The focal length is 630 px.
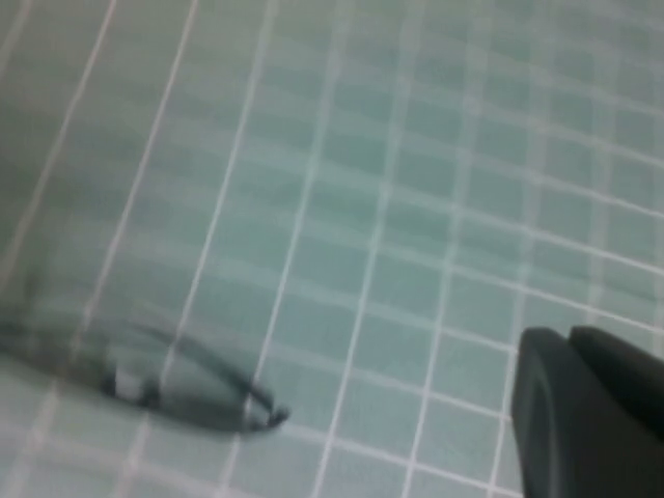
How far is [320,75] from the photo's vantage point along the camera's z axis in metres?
0.440

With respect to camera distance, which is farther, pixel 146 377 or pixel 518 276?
pixel 518 276

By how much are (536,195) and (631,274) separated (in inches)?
3.16

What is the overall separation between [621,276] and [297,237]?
0.711 ft

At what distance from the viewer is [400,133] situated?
432 mm

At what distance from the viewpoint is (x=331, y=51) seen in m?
0.448

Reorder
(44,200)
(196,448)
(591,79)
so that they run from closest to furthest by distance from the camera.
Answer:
(196,448)
(44,200)
(591,79)

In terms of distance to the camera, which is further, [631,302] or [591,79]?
[591,79]

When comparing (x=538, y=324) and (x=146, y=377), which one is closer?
(x=146, y=377)

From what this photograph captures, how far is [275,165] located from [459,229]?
0.127 m

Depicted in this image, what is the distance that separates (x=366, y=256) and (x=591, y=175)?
176 millimetres

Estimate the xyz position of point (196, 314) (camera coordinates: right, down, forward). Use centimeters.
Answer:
(-7.7, 3.0, 36.5)

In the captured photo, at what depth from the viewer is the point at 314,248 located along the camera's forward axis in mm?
392

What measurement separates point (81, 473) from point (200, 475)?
6.0 cm

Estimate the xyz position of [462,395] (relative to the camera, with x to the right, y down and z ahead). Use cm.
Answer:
(7.9, 7.9, 37.5)

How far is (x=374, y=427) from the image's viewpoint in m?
0.360

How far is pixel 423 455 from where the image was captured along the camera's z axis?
360 millimetres

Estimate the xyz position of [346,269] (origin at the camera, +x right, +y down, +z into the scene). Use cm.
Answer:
(1.0, 0.4, 39.0)

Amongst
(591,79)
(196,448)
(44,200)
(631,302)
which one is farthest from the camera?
(591,79)

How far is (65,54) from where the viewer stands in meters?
0.417

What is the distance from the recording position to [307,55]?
444mm

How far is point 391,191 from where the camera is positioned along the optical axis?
415mm

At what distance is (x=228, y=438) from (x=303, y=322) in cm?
7.8
